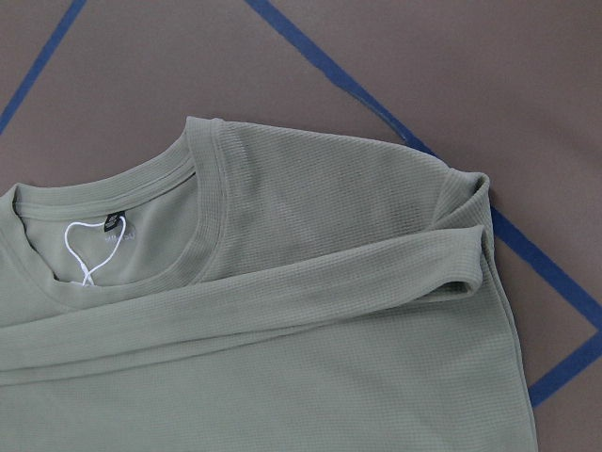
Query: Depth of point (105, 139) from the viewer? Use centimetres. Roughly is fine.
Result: Around 32 cm
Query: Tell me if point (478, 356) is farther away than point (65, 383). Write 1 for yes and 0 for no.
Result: 0
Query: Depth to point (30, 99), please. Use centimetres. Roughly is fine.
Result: Around 34 cm
